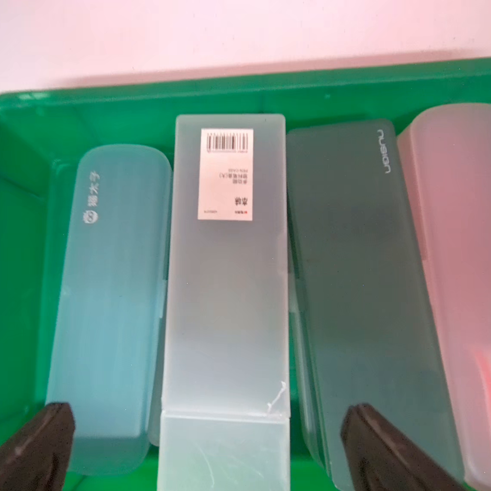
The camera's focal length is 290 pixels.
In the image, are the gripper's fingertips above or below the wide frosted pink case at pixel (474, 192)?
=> below
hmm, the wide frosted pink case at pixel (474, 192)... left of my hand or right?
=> right
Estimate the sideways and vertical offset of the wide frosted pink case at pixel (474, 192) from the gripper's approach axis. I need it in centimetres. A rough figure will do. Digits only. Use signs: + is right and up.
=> 16, 4
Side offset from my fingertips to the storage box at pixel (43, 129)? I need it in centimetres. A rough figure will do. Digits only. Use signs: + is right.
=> -13
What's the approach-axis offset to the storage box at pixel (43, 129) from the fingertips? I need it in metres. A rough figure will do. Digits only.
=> 0.17
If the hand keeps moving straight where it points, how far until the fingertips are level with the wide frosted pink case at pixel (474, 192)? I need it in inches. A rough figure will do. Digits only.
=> 5
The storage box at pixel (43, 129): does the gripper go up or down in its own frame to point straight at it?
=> up
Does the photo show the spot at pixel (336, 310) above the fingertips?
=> yes
